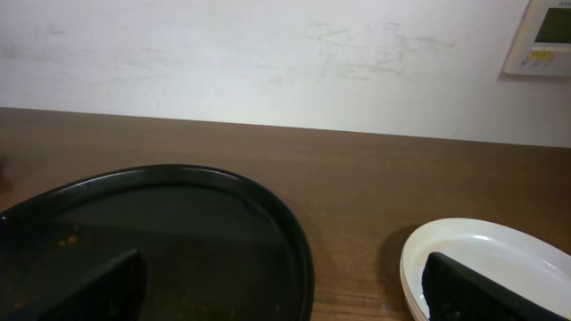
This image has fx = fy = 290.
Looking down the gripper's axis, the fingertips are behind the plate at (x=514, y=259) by 17.0 centimeters.
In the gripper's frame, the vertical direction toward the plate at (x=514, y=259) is down.
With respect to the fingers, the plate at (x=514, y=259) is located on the right.
